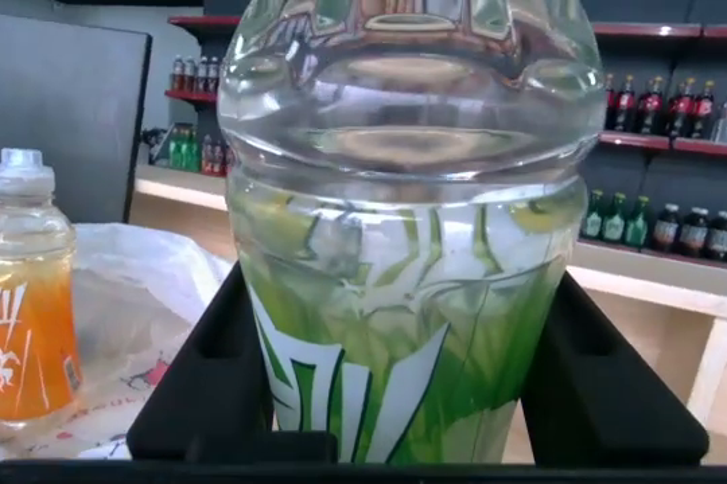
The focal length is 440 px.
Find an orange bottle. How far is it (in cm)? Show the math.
Location: (23, 309)
Opposite edges: (15, 148), (39, 423)
Span in pixels = √((39 − 15)² + (423 − 148)²) = 276 px
Actual span ≈ 22.9 cm
Depth = focal length × actual span / span in pixels = 440 × 22.9 / 276 = 36.5 cm
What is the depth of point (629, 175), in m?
1.658
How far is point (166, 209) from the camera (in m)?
0.704
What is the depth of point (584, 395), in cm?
7.4
